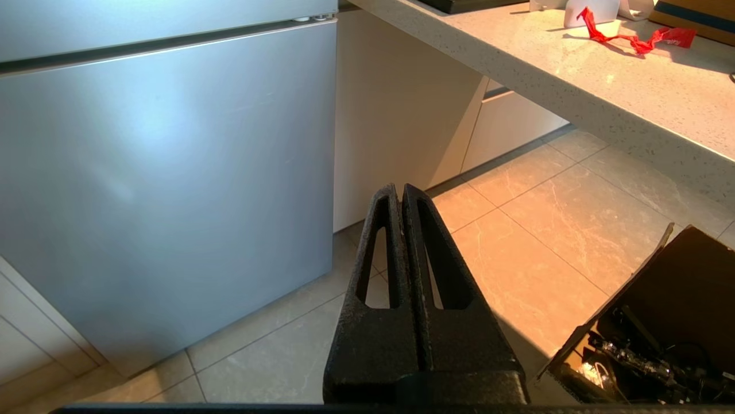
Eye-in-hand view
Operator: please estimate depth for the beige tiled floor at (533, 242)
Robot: 1.359 meters
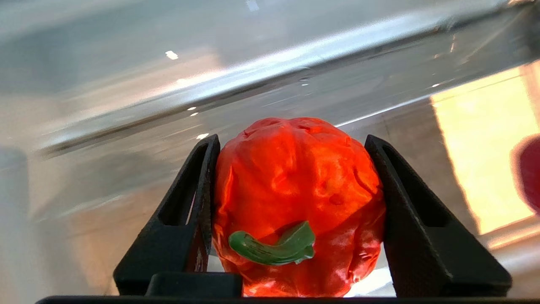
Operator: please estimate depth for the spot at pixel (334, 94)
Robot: 0.290 meters
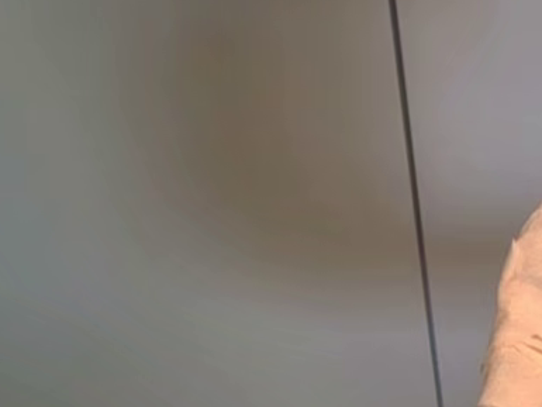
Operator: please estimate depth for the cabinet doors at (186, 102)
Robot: 0.642 meters
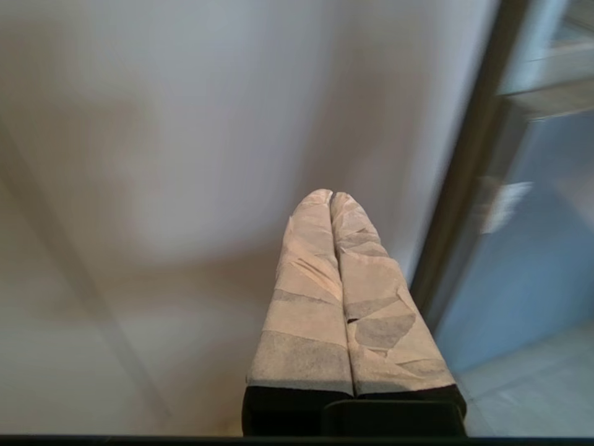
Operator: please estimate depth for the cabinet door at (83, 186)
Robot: 0.433 meters
